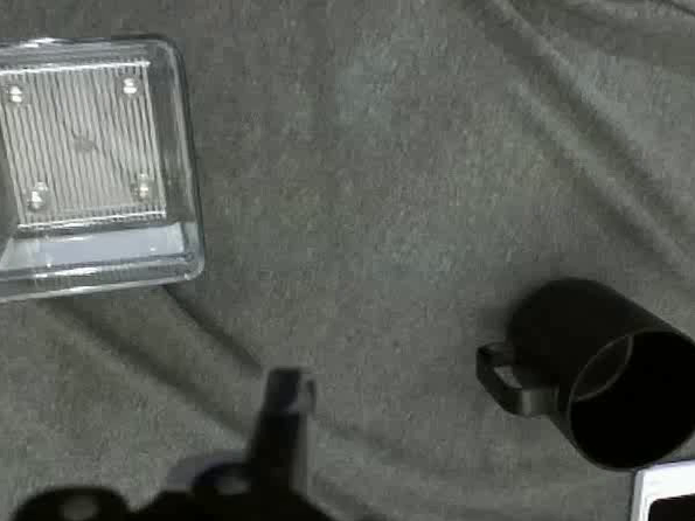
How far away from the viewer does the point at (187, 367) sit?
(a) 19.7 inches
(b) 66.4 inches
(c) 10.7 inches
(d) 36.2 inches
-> a
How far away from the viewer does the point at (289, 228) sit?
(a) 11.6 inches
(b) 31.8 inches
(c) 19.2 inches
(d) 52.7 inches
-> c
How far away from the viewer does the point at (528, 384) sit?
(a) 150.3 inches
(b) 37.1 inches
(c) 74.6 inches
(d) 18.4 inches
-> d
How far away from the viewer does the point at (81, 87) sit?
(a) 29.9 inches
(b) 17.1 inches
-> b
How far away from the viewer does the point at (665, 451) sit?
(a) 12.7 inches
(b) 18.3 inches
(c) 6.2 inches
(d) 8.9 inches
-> b
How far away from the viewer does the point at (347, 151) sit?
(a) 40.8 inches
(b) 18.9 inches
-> b
